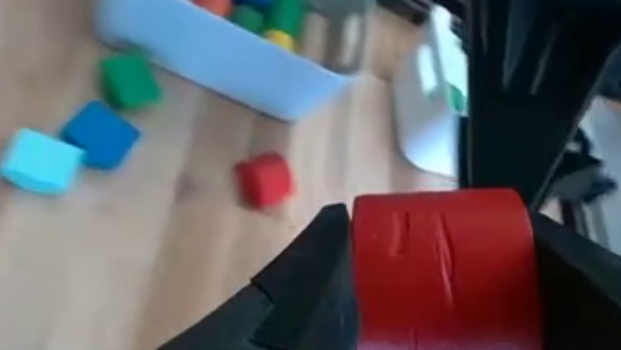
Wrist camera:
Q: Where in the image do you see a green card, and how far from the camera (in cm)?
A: There isn't a green card in this view.
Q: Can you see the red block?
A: Yes
